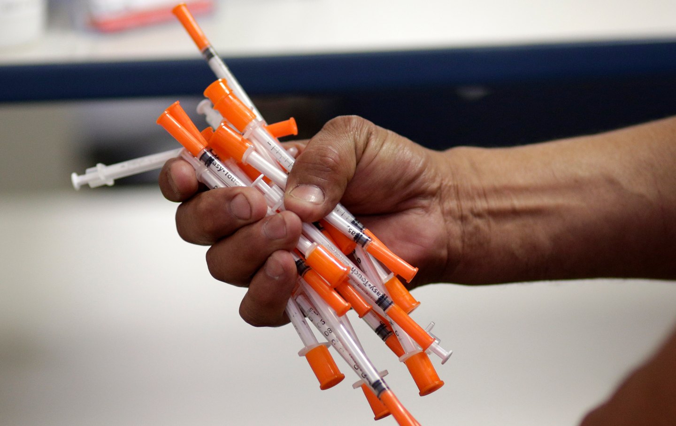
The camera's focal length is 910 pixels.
The actual distance between the orange syringe cap located at (229, 104) and the syringe barrel located at (349, 344) is close to 113 millimetres.
The physical length of the orange syringe cap located at (229, 104) comes to roughly 23 millimetres.
